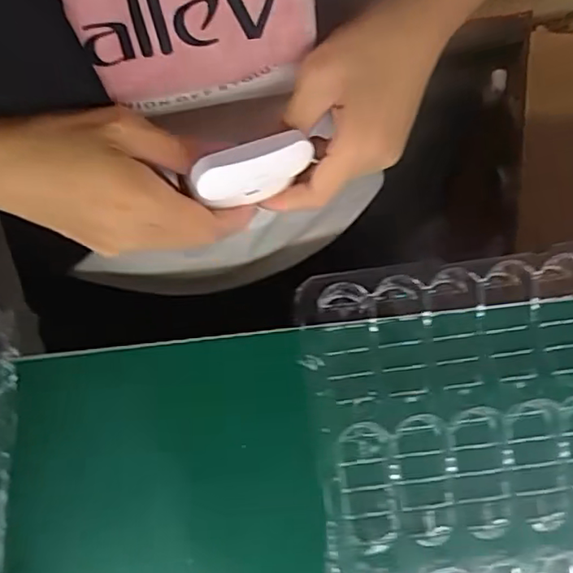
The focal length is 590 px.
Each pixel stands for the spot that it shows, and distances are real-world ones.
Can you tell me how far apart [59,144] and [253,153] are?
0.093m

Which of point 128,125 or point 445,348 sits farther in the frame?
point 445,348

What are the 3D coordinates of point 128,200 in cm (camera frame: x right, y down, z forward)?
(-7.7, -4.2, 28.8)

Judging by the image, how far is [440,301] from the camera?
34.1 cm

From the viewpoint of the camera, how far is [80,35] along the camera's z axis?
0.259 m

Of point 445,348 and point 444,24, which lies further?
point 445,348

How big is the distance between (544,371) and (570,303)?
43 millimetres

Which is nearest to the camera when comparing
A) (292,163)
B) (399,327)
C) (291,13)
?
(291,13)

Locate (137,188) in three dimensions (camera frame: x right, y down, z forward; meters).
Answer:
(-0.073, -0.048, 0.289)

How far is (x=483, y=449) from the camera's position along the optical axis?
33.3 cm

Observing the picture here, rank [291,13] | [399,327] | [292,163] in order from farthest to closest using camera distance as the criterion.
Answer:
[399,327] > [292,163] > [291,13]

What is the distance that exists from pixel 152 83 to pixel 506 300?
231mm

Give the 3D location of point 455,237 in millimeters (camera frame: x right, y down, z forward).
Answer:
(276, -80, 954)

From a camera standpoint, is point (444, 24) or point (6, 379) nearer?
point (444, 24)

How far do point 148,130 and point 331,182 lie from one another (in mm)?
98

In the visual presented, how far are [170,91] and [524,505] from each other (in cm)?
29.8

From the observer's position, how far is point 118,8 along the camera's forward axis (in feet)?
0.837

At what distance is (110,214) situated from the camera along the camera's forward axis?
0.290 meters

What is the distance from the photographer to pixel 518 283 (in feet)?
1.124

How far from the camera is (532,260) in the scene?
32.8 cm

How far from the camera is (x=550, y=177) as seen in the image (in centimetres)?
74.1

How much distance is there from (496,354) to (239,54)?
219mm

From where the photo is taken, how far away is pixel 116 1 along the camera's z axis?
25.2 cm
